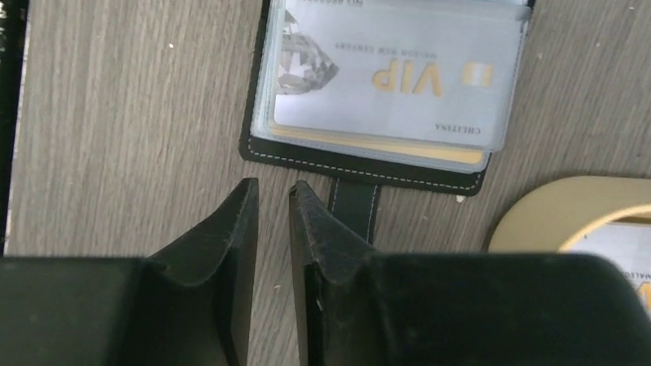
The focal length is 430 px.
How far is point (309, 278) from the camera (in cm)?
7.1
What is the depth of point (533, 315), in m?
0.03
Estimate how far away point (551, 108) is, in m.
0.18
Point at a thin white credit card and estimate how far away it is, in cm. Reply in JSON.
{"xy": [397, 64], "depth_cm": 16.1}
